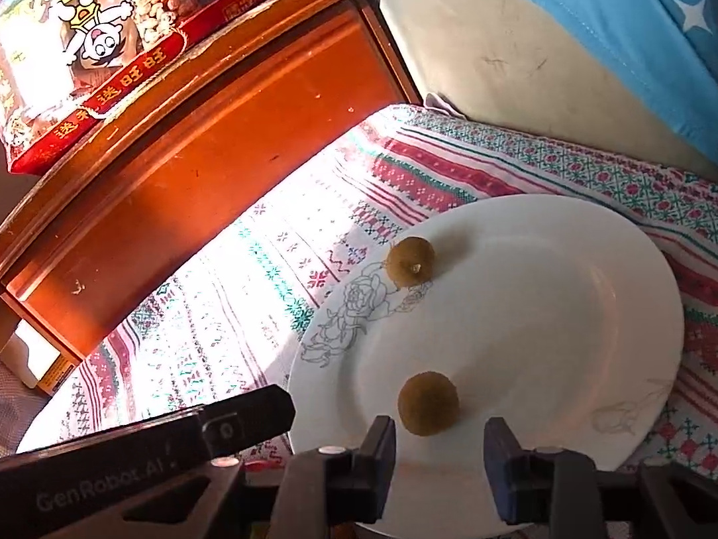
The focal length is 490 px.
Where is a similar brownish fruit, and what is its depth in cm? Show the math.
Position in the image: (428, 400)
Endpoints: (418, 374), (437, 432)
Size in pixels = sqrt((437 - 418)**2 + (432 - 374)**2) = 61 px
True size ~ 2.7 cm
Distance = focal length * true size / size in pixels = 490 * 2.7 / 61 = 21.7 cm
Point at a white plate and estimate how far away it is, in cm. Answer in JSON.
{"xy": [549, 313], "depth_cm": 23.3}
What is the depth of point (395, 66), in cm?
44.3
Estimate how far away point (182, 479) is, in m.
0.078
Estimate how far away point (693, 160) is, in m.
0.248
